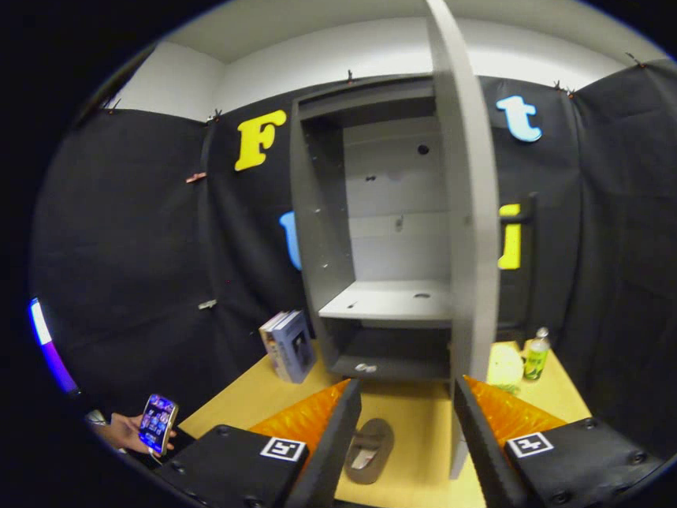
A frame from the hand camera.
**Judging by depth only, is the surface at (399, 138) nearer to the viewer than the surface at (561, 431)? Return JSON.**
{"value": false}

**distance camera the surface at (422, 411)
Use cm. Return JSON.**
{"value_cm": 51.0}

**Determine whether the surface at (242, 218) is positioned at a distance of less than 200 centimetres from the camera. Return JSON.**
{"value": true}

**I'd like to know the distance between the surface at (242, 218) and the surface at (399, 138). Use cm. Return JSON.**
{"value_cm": 77.0}

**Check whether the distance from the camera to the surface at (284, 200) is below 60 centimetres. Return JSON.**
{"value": false}

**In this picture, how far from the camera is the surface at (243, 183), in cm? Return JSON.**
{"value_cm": 110.5}

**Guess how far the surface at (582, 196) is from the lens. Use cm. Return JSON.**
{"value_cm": 69.8}

